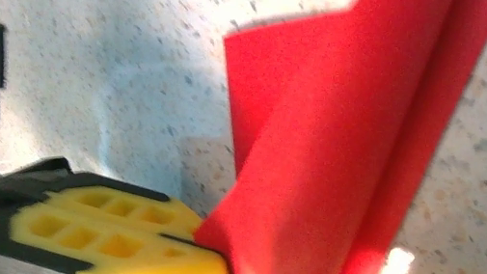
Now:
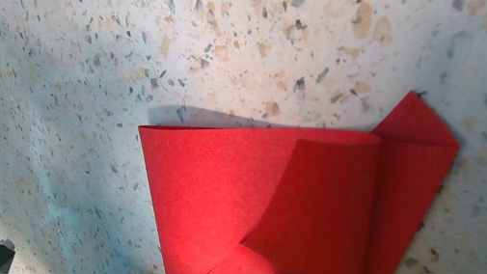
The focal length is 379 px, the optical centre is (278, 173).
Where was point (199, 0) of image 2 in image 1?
out of view
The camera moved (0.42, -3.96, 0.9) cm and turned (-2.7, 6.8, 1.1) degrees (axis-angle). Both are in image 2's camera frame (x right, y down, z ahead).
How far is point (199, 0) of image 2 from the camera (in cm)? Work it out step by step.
Same point in image 1: out of view, so can't triangulate
Depth by eye ~ 8.5 cm
